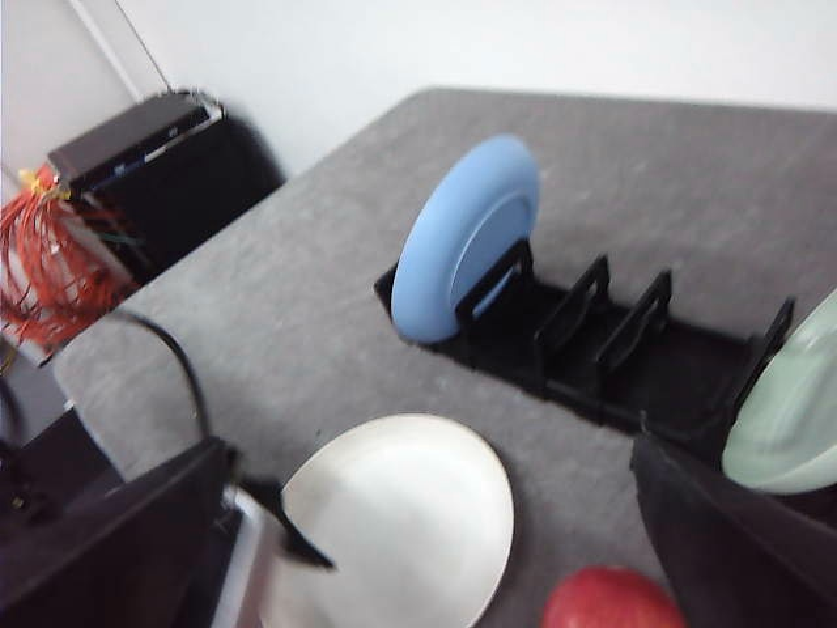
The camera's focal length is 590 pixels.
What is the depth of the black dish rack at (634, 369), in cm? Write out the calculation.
Real size ~ 22.7 cm
Opposite edges: (480, 281), (753, 382)
Apparent size = sqrt((753 - 480)**2 + (382 - 281)**2) = 291 px
Depth = focal length * real size / apparent size = 590 * 22.7 / 291 = 46.0 cm
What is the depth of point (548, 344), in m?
0.477
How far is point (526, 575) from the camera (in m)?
0.401
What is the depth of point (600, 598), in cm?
31.2
